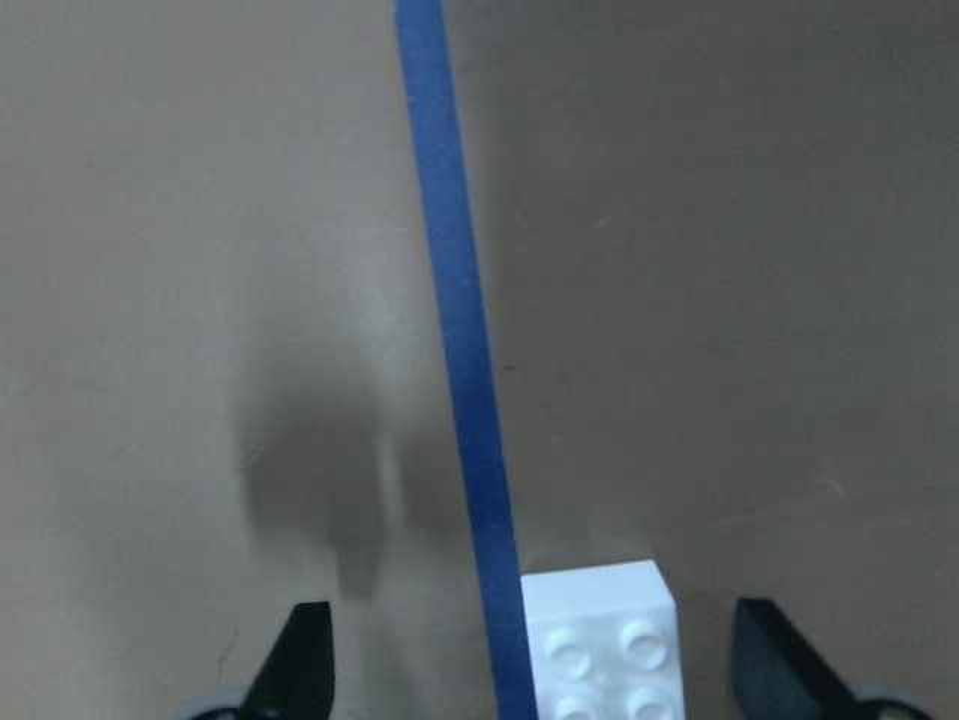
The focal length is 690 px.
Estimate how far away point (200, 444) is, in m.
0.162
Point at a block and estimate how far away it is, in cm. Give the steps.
Pixel: (601, 623)
Endpoints: (531, 654), (677, 638)
Apparent size = √((677 - 531)² + (654 - 638)²) = 147 px
Real size ≈ 3.2 cm
Distance = focal length × real size / apparent size = 690 × 3.2 / 147 = 15.0 cm
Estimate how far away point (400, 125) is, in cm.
14.8
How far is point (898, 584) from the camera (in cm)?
16.8
